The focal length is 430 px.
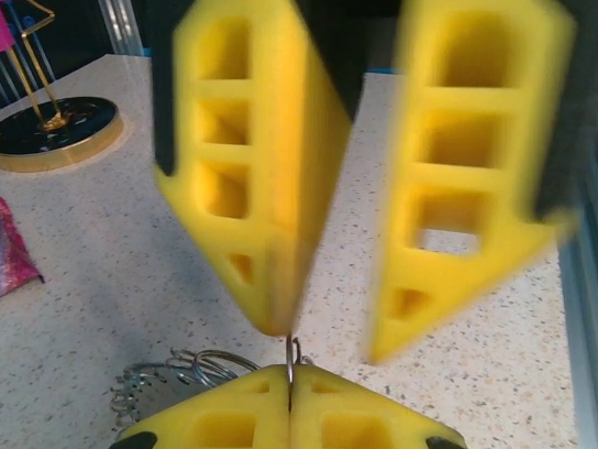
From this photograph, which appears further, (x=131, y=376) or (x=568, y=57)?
(x=131, y=376)

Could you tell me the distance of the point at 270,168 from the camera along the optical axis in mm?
72

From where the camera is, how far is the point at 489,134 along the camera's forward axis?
6.2 cm

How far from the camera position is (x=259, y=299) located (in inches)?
3.06

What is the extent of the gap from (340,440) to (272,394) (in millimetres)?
14

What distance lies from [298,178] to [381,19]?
5.2cm

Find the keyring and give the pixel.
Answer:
[169, 374]

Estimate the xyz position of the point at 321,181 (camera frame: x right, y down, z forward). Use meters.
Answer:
(0.005, -0.009, 0.094)

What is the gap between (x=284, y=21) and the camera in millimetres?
68

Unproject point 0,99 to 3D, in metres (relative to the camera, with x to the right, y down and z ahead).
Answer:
(-0.436, -0.183, 0.608)

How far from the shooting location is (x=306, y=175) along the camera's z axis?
0.083m

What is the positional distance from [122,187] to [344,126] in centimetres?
36.8

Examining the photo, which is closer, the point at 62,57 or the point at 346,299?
the point at 346,299

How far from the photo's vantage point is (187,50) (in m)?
0.074

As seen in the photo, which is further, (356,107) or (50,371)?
(50,371)

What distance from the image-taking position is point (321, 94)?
0.088m

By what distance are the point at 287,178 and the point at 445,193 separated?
2.7 cm

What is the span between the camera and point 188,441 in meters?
0.063
